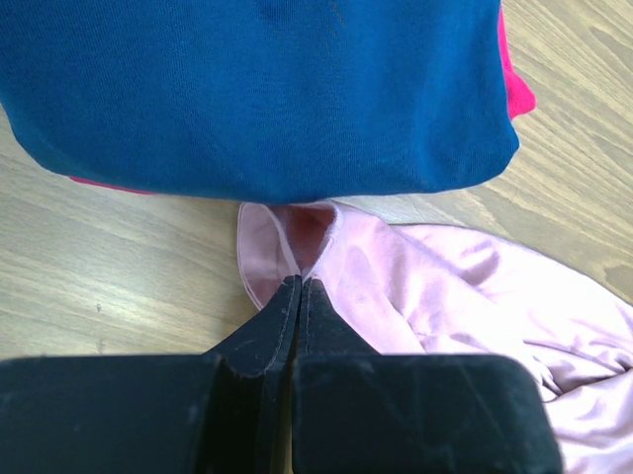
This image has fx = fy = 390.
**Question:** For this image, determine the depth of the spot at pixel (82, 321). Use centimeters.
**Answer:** Its depth is about 24.3 cm.

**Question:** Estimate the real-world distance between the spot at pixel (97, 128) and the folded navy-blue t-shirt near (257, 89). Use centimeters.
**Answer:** Close to 5.5 cm.

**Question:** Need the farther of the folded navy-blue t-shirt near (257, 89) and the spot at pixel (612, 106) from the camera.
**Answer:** The spot at pixel (612, 106) is the farther one.

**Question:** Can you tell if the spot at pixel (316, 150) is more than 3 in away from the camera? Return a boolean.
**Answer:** true

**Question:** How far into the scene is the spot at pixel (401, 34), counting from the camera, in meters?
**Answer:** Estimated at 0.142 m.

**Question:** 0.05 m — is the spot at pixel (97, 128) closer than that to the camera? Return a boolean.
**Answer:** false

